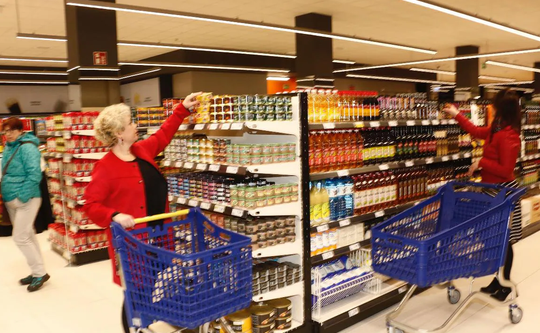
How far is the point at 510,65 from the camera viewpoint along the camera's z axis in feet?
46.8

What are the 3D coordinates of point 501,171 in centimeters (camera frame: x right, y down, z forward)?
(204, 4, 384)

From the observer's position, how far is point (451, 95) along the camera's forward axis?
28.4 feet

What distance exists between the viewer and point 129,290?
2.29 metres

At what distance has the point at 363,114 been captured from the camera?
3.80 m

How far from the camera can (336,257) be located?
4.21 m

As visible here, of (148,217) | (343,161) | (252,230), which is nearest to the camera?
(148,217)

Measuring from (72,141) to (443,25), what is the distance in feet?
31.9

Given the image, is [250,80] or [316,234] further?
[250,80]

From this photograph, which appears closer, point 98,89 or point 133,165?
point 133,165

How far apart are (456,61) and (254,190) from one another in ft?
49.1

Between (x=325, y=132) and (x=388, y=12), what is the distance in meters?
7.41

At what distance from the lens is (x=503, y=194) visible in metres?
3.31

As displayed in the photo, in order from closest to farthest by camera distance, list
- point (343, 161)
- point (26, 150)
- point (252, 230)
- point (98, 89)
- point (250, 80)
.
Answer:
point (252, 230) → point (343, 161) → point (26, 150) → point (98, 89) → point (250, 80)

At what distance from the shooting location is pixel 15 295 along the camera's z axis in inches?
182

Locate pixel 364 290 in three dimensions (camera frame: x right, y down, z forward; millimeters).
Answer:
(856, 1122, 3949)

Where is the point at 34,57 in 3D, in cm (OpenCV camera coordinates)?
(-756, -349, 1418)

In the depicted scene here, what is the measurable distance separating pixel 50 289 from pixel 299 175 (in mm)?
3257

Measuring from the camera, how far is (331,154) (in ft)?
11.8

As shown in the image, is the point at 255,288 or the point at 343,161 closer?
the point at 255,288

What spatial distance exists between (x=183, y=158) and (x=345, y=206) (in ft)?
4.71

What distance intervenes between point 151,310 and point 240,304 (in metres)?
0.45

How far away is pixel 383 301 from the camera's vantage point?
382 cm
